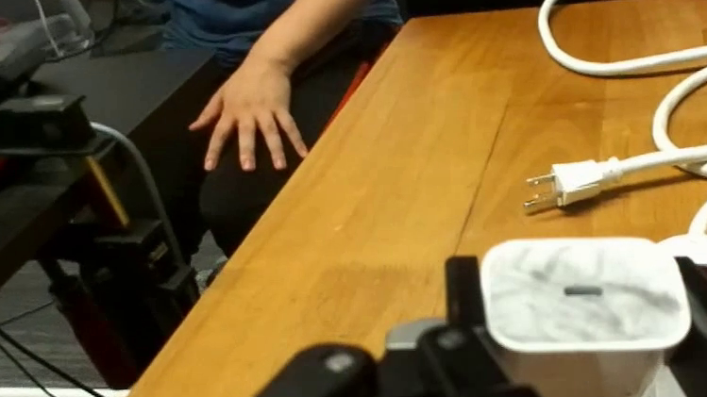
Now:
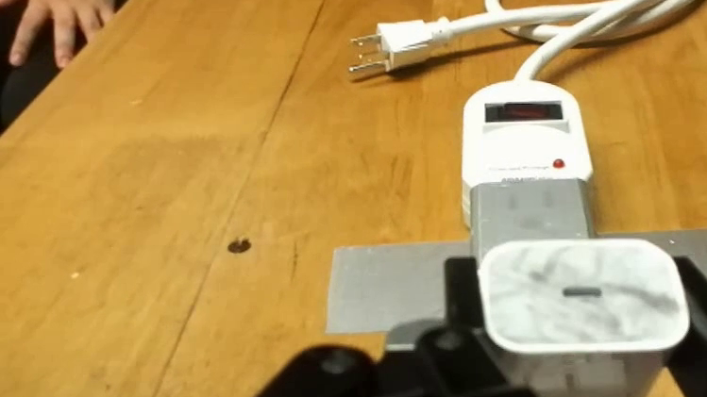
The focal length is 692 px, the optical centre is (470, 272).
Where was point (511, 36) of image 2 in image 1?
[678, 170]
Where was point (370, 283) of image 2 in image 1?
out of view
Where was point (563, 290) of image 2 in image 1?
moved
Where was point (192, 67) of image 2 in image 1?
[384, 194]
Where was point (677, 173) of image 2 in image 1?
out of view
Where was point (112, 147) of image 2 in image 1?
[319, 273]
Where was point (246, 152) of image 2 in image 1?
[432, 284]
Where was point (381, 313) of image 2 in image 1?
out of view
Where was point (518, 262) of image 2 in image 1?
moved
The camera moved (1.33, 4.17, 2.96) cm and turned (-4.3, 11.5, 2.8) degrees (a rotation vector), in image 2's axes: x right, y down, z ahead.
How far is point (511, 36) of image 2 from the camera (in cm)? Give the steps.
Same point in image 1: (678, 170)
Lens distortion: small
Without the rotation = (678, 170) rotated by (4.3, -11.5, -2.8) degrees = (529, 115)
Shift in y = 115 - 36 = 79 px
Pixels from centre = 115 - 272 = -157 px
Depth = (focal length * move down - pixels from centre * move ahead) / shift = (692 * 4.17 - (-157) * 2.96) / 79 = (2885.64 - (-464.72)) / 79 = 3350.36 / 79 = 42.4 cm
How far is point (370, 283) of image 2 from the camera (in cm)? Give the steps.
Same point in image 1: out of view, so can't triangulate
Depth by eye: about 26.8 cm
